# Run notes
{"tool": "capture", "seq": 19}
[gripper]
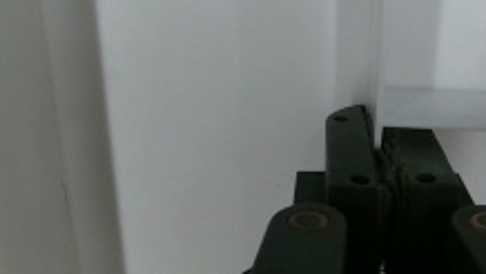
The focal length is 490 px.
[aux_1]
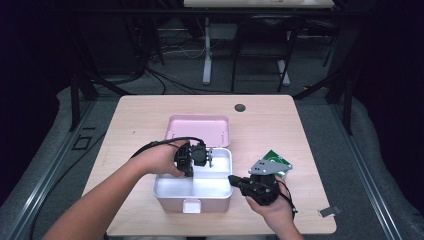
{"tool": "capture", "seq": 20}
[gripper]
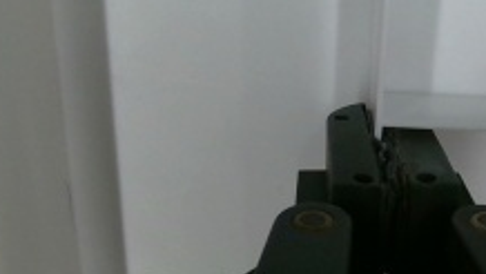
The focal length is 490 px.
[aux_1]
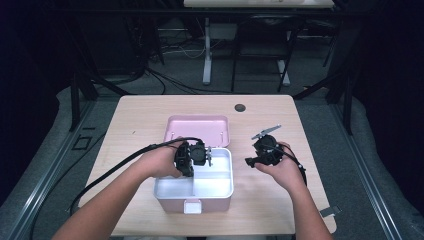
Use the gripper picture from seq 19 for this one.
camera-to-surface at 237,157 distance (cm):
11.4
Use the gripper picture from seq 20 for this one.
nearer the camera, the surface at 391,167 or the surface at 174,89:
surface at 391,167
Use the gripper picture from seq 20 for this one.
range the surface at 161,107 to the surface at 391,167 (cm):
10.1
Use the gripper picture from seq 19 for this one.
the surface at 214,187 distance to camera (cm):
11.8
